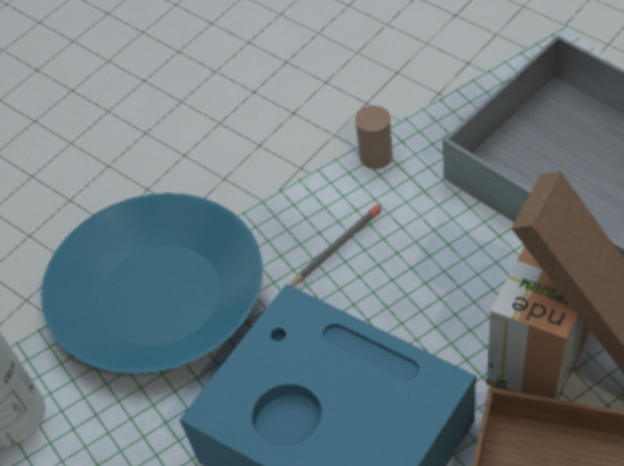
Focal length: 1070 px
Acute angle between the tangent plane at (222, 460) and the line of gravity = 0 degrees
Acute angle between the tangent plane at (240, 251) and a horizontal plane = 36 degrees
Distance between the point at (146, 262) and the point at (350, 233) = 0.15 meters
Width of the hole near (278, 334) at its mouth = 0.01 meters
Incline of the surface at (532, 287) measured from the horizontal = 0 degrees
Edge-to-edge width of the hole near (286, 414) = 0.04 meters
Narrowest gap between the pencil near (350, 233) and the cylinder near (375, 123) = 0.04 meters
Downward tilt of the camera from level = 52 degrees
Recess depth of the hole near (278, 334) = 0.01 meters
